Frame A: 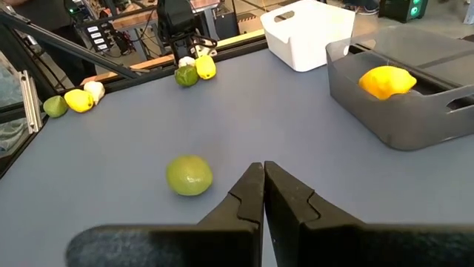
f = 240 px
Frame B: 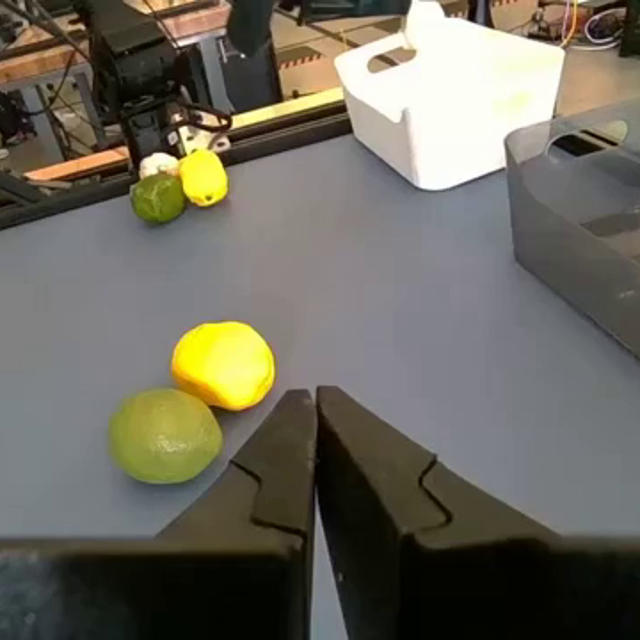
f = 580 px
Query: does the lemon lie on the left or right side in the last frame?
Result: left
